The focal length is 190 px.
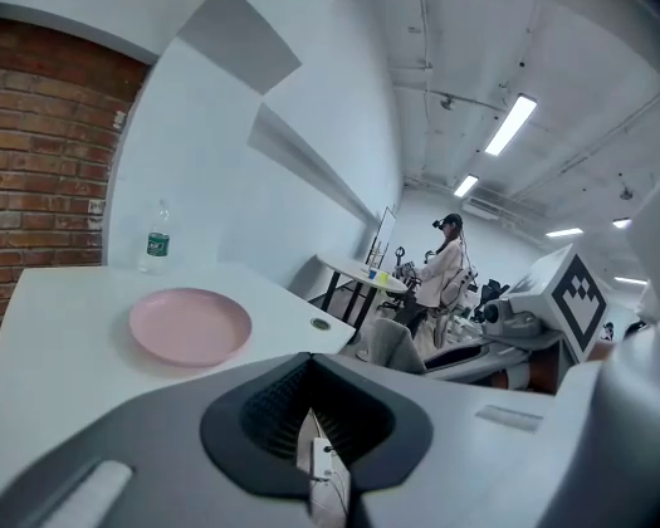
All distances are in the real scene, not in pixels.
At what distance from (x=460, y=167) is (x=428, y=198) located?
4.053ft

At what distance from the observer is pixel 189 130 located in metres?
0.426

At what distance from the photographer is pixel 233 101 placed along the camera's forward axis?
0.504 meters

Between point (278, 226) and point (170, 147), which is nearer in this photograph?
point (170, 147)

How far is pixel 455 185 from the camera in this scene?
4.368 m

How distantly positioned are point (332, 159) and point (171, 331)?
1.451 metres

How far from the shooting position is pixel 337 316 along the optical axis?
7.444ft

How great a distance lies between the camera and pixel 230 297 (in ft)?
1.673

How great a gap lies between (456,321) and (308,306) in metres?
3.545

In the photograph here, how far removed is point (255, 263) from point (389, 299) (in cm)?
270.2

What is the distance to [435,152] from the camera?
11.484 ft

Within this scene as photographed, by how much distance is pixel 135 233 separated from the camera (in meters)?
0.392

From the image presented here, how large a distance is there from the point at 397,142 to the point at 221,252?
141.89 inches

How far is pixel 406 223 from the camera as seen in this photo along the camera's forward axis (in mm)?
4737

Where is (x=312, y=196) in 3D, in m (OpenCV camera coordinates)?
(-0.142, -0.571, 1.549)

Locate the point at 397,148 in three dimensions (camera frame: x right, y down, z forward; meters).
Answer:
(1.295, -2.133, 3.184)

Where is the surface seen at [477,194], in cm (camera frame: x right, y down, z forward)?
(369.2, -173.8, 404.8)

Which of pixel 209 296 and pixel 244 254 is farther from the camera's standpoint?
pixel 244 254

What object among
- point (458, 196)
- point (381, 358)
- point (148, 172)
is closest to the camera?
point (381, 358)

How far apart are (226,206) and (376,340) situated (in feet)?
2.429

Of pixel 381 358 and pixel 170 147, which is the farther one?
pixel 170 147

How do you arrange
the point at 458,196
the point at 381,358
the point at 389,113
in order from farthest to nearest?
the point at 458,196 > the point at 389,113 > the point at 381,358

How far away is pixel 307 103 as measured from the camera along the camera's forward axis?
35.29 inches
